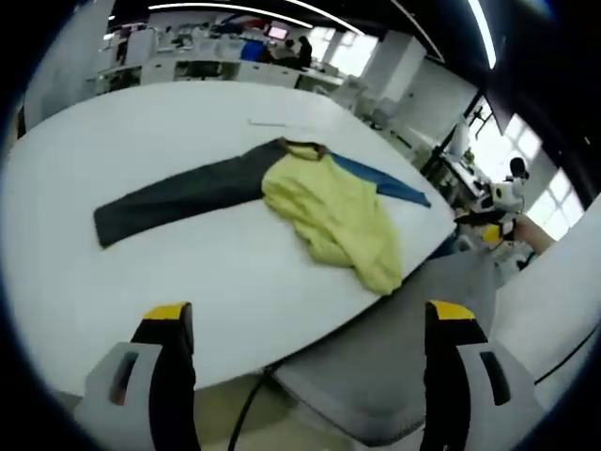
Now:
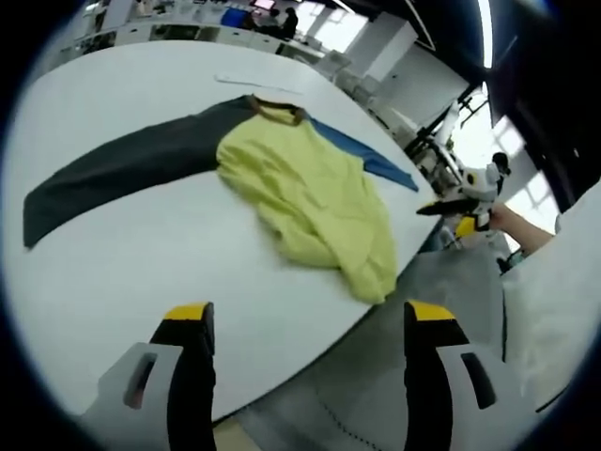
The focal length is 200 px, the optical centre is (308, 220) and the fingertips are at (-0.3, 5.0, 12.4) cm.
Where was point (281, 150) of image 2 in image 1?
[308, 182]
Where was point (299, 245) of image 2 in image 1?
[324, 250]
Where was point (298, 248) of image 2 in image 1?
[323, 252]
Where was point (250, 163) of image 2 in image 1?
[285, 192]
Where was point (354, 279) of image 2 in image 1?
[365, 276]
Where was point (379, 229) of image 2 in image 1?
[388, 239]
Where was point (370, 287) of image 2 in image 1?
[378, 282]
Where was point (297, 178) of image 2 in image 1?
[320, 203]
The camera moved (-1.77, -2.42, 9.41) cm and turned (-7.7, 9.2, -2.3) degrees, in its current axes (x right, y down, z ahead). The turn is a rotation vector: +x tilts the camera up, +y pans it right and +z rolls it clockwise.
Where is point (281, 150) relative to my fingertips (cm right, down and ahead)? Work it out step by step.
Same point in image 1: (308, 182)
Lens distortion: small
With the camera's turn undone = (308, 182) rotated by (7.7, -9.2, 2.3) degrees = (277, 152)
Parallax in x = 277 - 281 = -4 px, too small to triangulate
Depth ≈ 31.2 cm
Right of the camera ≈ -4.5 cm
Down from the camera ≈ -11.5 cm
From the fingertips = (right, down, depth) - fingertips = (-4.5, -11.5, 31.2) - (-0.3, 5.0, 12.4) = (-4.2, -16.5, 18.8) cm
If I closed now, would that point be between the fingertips? no
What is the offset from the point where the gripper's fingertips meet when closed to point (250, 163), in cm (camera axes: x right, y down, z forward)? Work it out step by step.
Same point in image 1: (285, 192)
Lens distortion: small
With the camera's turn undone = (285, 192) rotated by (7.7, -9.2, 2.3) degrees = (252, 161)
Parallax in x = 252 - 250 = 2 px, too small to triangulate
Depth ≈ 25.2 cm
Right of the camera ≈ -7.8 cm
Down from the camera ≈ -7.8 cm
From the fingertips = (right, down, depth) - fingertips = (-7.8, -7.8, 25.2) - (-0.3, 5.0, 12.4) = (-7.5, -12.8, 12.8) cm
If I closed now, would that point be between the fingertips? no
